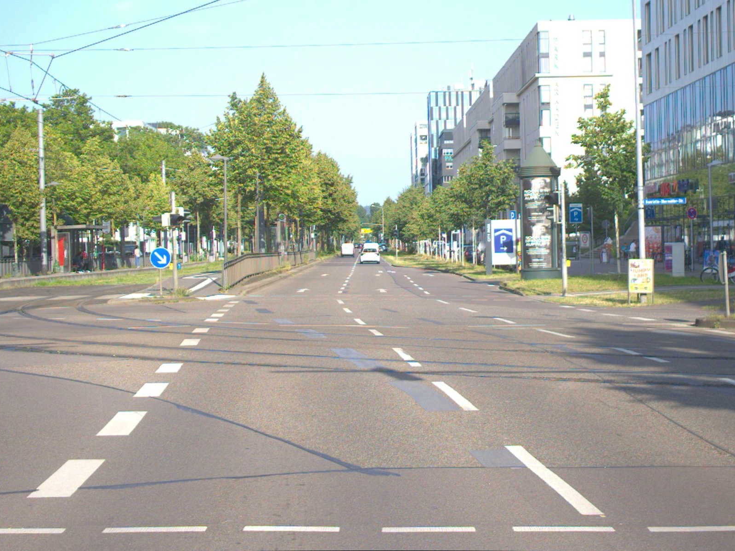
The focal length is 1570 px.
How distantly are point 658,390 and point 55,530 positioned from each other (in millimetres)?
8289

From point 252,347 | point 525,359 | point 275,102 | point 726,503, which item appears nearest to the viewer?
point 726,503

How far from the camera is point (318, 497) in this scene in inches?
364

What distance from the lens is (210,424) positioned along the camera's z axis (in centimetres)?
1294

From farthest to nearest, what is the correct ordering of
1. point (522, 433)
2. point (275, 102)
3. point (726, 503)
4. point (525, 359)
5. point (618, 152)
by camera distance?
point (275, 102) → point (618, 152) → point (525, 359) → point (522, 433) → point (726, 503)

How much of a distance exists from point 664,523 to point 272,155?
2297 inches

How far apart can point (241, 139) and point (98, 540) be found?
56.9 meters

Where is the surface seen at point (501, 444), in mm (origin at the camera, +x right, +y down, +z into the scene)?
(981, 1229, 11508)

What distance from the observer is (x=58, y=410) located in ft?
46.0

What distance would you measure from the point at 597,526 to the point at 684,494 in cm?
124

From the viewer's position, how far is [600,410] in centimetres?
1374

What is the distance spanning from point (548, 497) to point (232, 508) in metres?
1.83

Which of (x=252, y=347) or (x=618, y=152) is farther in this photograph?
(x=618, y=152)

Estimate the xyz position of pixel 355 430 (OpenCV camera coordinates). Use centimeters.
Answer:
(-10, 123, 1252)

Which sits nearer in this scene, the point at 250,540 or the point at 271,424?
the point at 250,540

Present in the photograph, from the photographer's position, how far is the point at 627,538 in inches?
314

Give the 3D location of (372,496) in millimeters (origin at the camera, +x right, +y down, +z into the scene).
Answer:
(28, 1298, 9295)

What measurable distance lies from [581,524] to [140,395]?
7647 mm

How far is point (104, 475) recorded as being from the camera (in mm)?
10134

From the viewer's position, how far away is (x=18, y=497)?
9.30 meters

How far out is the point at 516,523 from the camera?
27.7 ft

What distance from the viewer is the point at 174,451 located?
1131 centimetres

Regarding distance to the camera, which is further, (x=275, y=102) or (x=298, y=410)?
(x=275, y=102)
